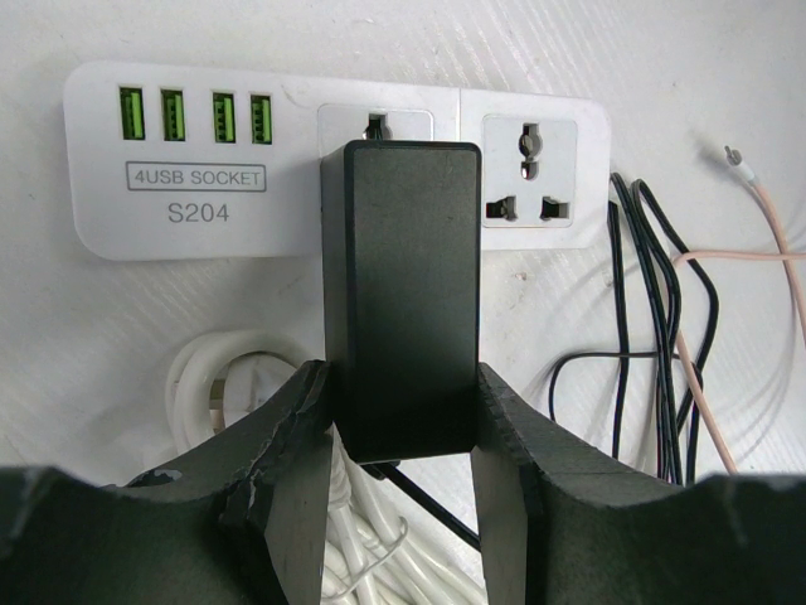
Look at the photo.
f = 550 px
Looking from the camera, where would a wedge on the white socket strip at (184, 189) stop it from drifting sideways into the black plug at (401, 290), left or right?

right

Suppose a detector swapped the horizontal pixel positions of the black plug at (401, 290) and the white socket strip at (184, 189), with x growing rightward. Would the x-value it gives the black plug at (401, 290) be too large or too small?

too small

